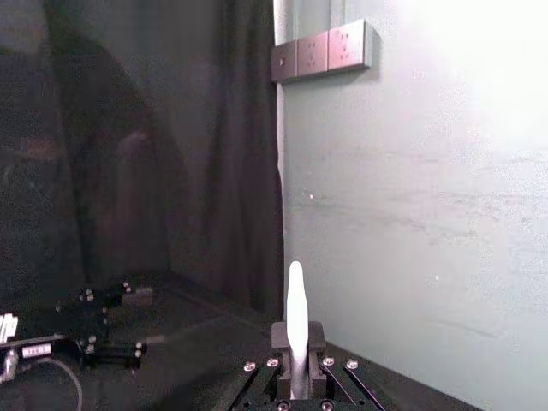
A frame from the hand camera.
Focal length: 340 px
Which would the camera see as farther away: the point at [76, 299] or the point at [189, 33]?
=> Depth comparison of the point at [76, 299] and the point at [189, 33]: the farther is the point at [189, 33].
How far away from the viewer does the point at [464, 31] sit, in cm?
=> In this image, the depth of the point at [464, 31] is roughly 62.1 centimetres.
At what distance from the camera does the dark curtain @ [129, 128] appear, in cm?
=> The range from the camera to the dark curtain @ [129, 128] is 78.1 centimetres.
